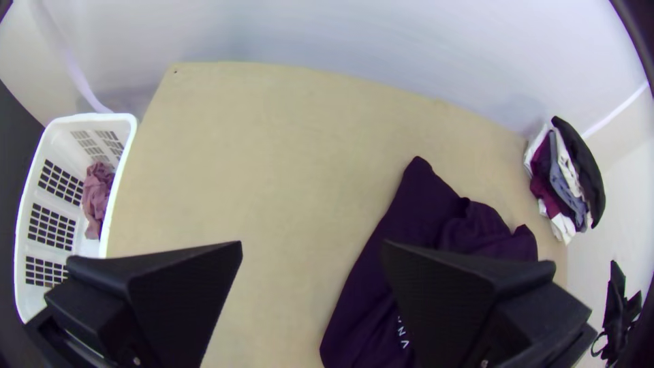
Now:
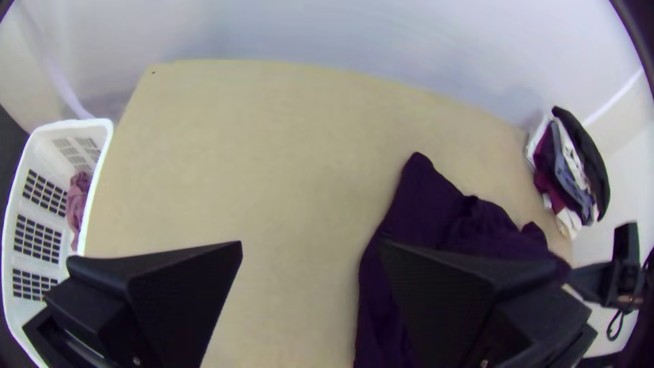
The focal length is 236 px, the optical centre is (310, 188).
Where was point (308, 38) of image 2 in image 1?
[320, 44]
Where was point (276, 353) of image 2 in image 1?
[284, 334]
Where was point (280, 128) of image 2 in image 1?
[293, 131]
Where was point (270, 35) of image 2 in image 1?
[284, 40]
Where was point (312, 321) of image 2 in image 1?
[316, 305]
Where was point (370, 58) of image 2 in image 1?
[378, 64]
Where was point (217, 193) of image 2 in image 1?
[235, 188]
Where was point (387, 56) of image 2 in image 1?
[395, 62]
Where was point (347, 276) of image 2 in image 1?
[349, 266]
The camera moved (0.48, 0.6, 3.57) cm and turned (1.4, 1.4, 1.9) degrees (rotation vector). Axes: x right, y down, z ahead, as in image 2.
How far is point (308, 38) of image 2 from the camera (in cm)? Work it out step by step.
Same point in image 1: (320, 44)
Lens distortion: too large to triangulate
Estimated depth ≈ 40.3 cm
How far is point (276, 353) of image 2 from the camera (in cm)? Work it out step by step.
Same point in image 1: (284, 334)
Lens distortion: too large to triangulate
Estimated depth ≈ 22.7 cm
